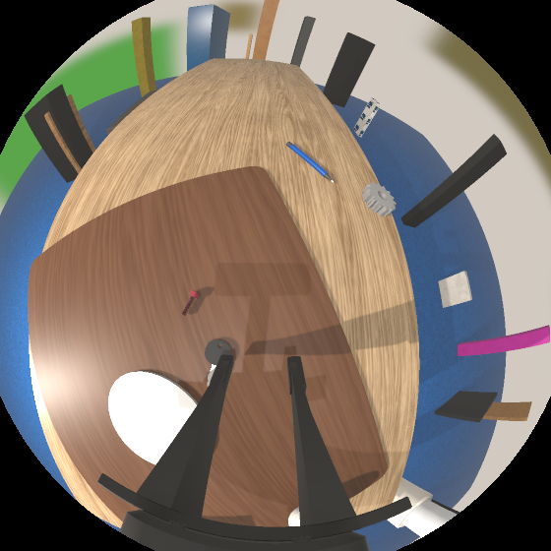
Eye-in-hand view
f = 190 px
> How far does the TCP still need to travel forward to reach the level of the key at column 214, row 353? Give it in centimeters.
0.6 cm.
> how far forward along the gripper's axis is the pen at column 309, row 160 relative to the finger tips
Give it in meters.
Looks like 0.137 m.
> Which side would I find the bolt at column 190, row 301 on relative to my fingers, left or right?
From what I can see, left.
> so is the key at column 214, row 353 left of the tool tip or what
yes
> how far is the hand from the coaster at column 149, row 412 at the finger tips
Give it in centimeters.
10.8 cm in a straight line.
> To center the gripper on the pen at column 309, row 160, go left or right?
Going by the photo, right.
